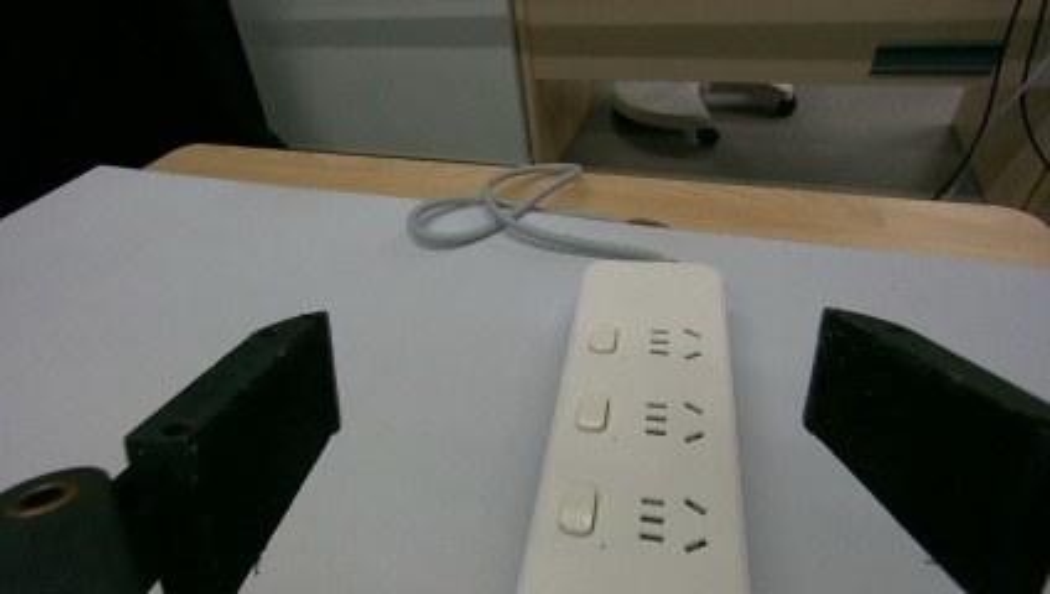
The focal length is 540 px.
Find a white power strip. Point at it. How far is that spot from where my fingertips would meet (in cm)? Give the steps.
Where the fingertips would meet: pixel (566, 328), depth: about 11.2 cm
White power strip: pixel (640, 511), depth: about 18.4 cm
Forward = object depth - fingertip depth = 18.4 - 11.2 = 7.2 cm
Right of the fingertips: about 3.1 cm
Down from the fingertips: about 6.7 cm
Straight-line distance = sqrt(forward^2 + right^2 + down^2) = sqrt(7.2^2 + 3.1^2 + 6.7^2) = 10.3 cm
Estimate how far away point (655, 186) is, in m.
0.435
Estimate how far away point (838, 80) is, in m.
1.201
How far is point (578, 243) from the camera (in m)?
0.340
